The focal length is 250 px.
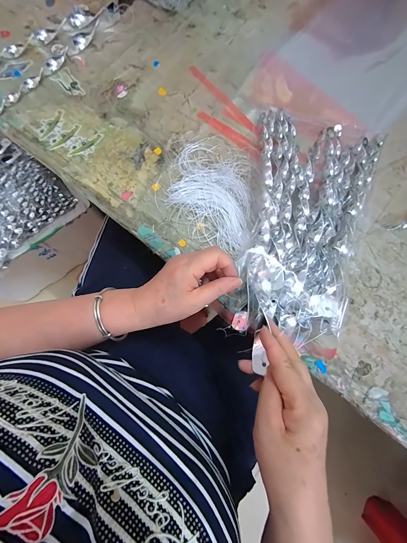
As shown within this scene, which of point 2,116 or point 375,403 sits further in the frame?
point 2,116

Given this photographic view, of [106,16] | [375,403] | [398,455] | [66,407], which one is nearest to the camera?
[66,407]

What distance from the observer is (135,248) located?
45.8 cm

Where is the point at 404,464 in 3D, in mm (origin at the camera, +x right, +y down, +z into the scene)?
(695, 668, 871)

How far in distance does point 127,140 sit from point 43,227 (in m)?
0.491

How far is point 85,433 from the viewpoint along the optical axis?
179mm

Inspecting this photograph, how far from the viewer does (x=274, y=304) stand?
336 mm

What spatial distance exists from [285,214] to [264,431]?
274 millimetres

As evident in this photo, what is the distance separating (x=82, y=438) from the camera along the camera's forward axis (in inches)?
6.90

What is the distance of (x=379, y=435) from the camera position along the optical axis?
87.9cm

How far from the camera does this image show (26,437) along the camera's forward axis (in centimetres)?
16.0

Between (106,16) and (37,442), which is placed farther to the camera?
(106,16)

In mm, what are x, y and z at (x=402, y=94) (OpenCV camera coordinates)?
(353, -313, 446)

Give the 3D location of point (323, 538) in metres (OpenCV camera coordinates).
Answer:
(0.088, 0.196, 0.185)

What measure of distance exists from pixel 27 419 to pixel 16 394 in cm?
2.0

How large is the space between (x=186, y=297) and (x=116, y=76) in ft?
1.378

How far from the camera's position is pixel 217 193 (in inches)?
15.21

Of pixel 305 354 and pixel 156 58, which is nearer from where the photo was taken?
pixel 305 354

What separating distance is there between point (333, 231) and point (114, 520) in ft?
1.208

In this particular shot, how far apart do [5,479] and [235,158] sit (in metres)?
0.429

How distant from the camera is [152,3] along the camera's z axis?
466 mm

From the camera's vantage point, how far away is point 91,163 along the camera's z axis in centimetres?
40.0

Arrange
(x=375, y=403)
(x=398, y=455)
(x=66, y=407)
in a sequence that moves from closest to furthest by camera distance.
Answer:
(x=66, y=407), (x=375, y=403), (x=398, y=455)
